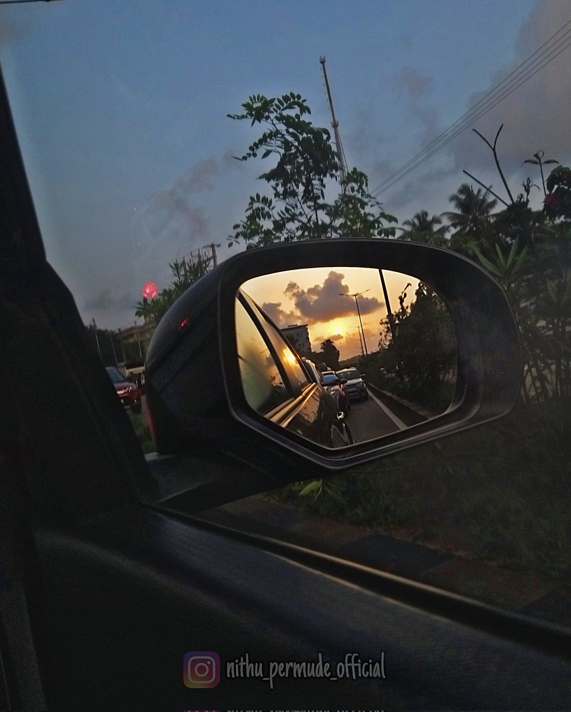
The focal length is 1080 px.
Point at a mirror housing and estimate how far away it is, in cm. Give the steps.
Pixel: (265, 446)
Edges: (149, 387), (516, 327)
Span in pixels = √((516 - 149)² + (387 - 327)²) = 372 px
True span ≈ 24.1 cm
Distance from the camera = focal length · true span / span in pixels = 1080 · 24.1 / 372 = 70.0 cm
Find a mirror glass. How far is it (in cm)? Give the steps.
Pixel: (344, 352)
Edges: (238, 339), (456, 365)
Span in pixels = √((456 - 238)² + (365 - 339)²) = 220 px
True span ≈ 14.4 cm
Distance from the camera = focal length · true span / span in pixels = 1080 · 14.4 / 220 = 70.7 cm
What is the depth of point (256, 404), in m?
0.691
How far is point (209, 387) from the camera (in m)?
0.682
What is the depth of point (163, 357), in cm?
70.0
